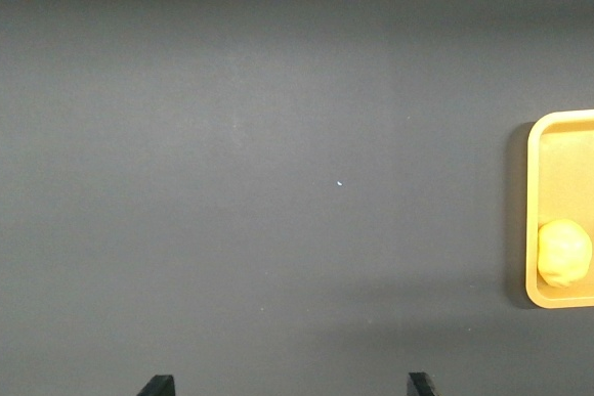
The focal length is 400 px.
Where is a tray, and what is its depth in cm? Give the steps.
Position in the image: (584, 152)
Edge pixels: (583, 111), (583, 305)
Size in pixels = 305 - 111 = 194 px
True size ≈ 26.4 cm
Distance from the camera = focal length × true size / size in pixels = 400 × 26.4 / 194 = 54.4 cm
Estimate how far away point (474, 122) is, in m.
0.54
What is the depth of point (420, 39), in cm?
52.4
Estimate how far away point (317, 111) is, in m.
0.54
